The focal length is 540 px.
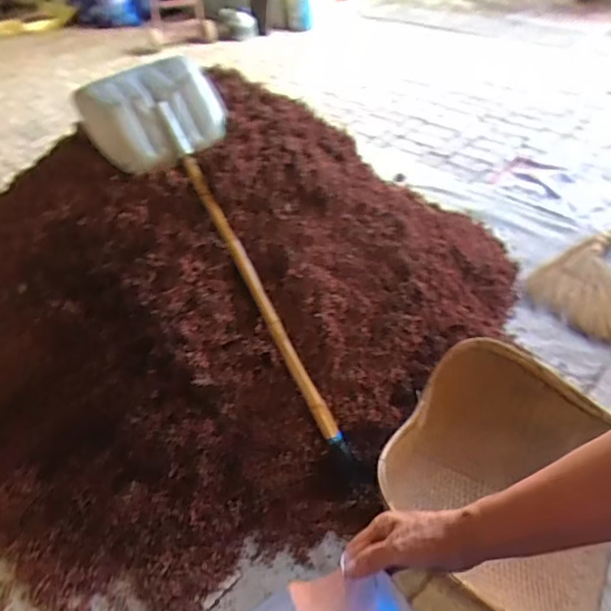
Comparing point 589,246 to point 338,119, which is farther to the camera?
point 338,119

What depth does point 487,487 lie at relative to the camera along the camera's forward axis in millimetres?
1367

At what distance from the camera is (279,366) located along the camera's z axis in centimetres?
139.8

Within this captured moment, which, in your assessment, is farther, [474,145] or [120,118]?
[474,145]

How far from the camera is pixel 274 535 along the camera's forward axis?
132.4 centimetres

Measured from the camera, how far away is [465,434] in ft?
4.606

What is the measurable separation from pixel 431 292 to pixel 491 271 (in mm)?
324

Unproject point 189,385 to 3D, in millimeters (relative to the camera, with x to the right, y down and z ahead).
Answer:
(-285, 197, 1320)

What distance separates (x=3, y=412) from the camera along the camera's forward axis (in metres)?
1.403

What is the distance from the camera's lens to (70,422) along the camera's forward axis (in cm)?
140.0

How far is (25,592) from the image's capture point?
1.258 meters

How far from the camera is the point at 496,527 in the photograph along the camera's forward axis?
46.4 centimetres

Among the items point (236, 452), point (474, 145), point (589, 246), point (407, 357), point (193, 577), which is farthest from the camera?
point (474, 145)

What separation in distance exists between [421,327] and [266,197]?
59.2 centimetres

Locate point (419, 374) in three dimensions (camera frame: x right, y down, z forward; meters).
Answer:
(0.331, 0.199, 1.555)

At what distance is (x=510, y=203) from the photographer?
7.235 feet

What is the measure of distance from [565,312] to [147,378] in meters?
1.332

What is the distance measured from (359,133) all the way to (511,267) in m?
1.187

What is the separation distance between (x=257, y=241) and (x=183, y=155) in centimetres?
29.1

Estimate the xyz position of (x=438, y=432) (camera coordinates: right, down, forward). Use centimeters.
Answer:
(34.7, 33.2, 140.0)

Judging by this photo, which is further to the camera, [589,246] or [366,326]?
[589,246]

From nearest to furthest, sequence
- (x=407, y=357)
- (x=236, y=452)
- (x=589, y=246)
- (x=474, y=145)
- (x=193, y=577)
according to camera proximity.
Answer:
1. (x=193, y=577)
2. (x=236, y=452)
3. (x=407, y=357)
4. (x=589, y=246)
5. (x=474, y=145)

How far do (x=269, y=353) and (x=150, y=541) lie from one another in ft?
1.753
